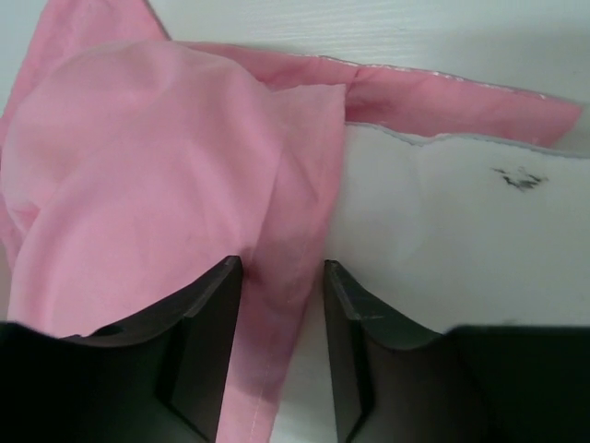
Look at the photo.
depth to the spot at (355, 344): 6.7 cm
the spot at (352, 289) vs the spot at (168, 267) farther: the spot at (168, 267)
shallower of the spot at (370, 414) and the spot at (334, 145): the spot at (370, 414)
